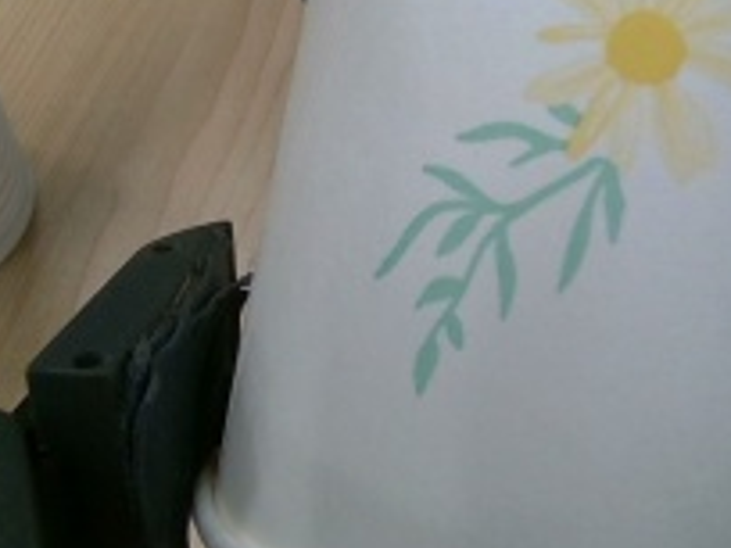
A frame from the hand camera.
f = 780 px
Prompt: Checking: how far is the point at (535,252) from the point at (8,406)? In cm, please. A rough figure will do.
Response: 18 cm.

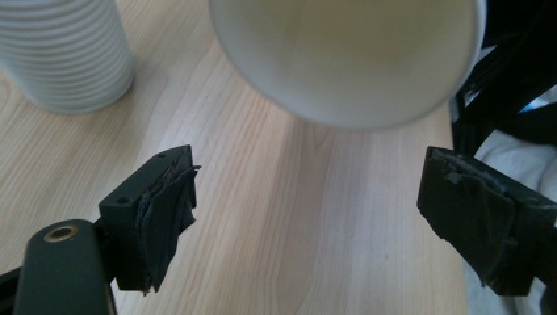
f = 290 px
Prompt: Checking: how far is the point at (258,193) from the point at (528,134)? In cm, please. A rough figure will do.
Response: 34 cm.

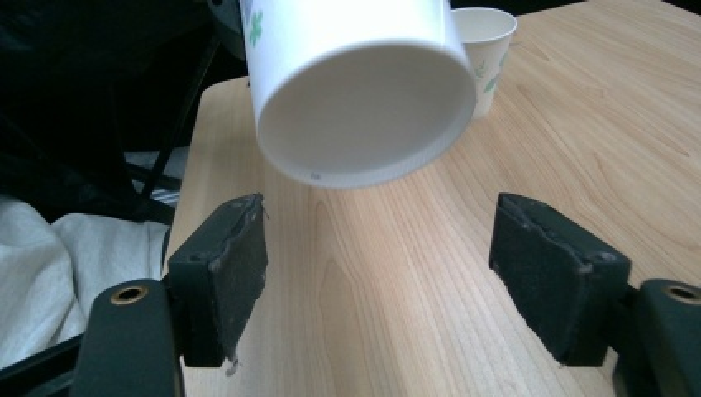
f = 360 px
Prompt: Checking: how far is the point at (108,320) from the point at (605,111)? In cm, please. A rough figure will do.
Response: 39 cm.

